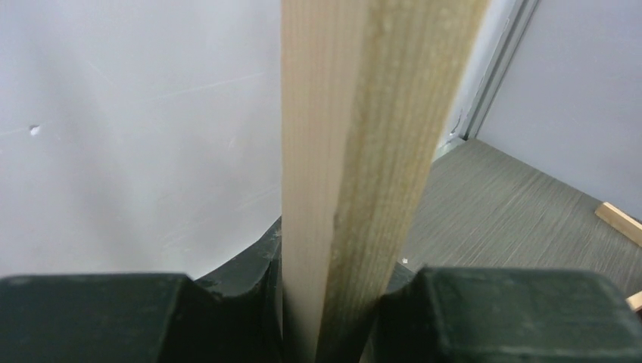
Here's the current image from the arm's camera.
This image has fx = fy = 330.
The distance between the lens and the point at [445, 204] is 53 cm.
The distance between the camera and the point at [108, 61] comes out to 21 cm.
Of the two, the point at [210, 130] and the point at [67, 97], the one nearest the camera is the point at [67, 97].
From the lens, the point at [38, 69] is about 19 cm away.
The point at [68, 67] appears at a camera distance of 19 cm.
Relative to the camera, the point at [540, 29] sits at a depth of 58 cm.
